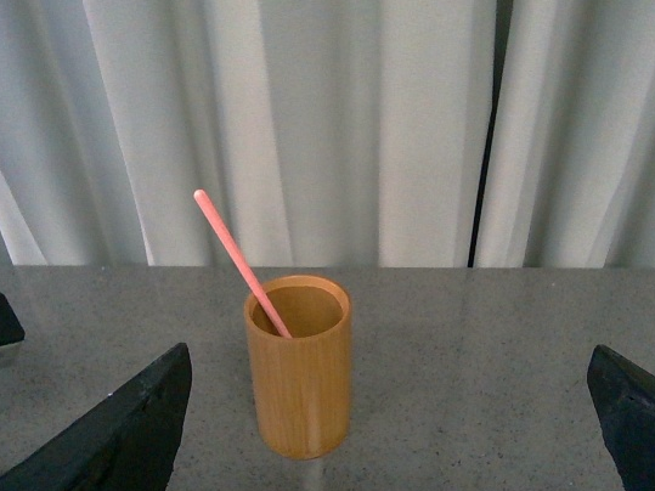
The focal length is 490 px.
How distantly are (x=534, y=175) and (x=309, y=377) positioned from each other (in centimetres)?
39.1

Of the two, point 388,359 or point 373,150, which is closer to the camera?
point 388,359

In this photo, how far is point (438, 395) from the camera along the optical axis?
0.445m

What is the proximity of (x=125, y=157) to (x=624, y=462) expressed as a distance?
0.597m

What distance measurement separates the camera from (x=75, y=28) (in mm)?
559

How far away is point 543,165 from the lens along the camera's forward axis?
58.9 cm

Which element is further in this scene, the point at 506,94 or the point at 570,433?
the point at 506,94

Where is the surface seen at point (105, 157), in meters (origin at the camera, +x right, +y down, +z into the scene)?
(-0.295, -0.117, 0.647)

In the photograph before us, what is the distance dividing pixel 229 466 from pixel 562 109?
518mm

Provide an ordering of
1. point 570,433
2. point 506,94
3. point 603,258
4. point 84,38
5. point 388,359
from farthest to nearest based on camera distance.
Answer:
point 603,258 > point 84,38 > point 506,94 > point 388,359 > point 570,433

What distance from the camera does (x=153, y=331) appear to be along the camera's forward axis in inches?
21.43

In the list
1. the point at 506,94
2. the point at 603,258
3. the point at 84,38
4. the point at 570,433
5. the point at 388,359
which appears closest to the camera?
the point at 570,433

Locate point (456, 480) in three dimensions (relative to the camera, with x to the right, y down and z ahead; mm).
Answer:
(100, 182, 367)

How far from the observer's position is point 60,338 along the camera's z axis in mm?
538

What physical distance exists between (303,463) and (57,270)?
46.3cm

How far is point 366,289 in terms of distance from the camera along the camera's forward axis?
1.979 feet

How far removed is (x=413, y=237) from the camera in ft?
2.054

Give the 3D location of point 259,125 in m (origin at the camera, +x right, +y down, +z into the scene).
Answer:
(-0.077, -0.137, 0.555)

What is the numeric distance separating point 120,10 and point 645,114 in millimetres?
570

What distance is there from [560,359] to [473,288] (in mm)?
141

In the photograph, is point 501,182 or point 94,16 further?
point 501,182

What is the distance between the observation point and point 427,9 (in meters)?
0.479

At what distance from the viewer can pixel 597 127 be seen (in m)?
0.547
